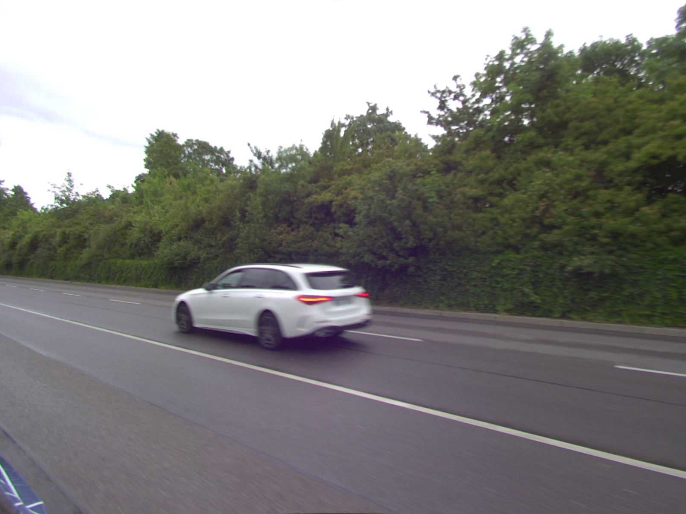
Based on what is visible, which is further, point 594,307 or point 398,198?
point 398,198

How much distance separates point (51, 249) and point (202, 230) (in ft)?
82.3

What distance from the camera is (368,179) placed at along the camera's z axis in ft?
50.9

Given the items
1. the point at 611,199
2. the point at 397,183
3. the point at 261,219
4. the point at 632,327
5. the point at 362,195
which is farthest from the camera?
the point at 261,219

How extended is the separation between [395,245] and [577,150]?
17.6ft

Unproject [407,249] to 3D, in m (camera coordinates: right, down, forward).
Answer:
(1.92, -0.23, 12.59)

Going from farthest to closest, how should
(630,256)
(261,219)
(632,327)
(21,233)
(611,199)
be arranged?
(21,233) > (261,219) > (611,199) > (630,256) > (632,327)

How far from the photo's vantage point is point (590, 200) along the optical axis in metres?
10.4

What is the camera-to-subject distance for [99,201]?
3594 cm

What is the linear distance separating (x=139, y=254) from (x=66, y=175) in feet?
68.1

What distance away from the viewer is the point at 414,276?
1285 cm

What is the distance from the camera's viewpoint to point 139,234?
82.9 feet

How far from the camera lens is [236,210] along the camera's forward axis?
17.0 meters

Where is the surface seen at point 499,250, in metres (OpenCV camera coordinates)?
(4.16, -0.17, 11.41)

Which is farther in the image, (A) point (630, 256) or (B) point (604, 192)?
(B) point (604, 192)

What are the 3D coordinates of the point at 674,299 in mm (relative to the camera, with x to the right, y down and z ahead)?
(6614, 829, 8599)

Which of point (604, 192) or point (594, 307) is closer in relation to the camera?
point (594, 307)

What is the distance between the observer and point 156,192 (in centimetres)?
3128

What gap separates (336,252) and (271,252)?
10.3ft

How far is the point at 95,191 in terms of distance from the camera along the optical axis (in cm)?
4196

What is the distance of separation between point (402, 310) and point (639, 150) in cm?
746

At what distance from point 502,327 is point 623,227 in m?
3.40

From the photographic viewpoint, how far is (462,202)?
1241 centimetres
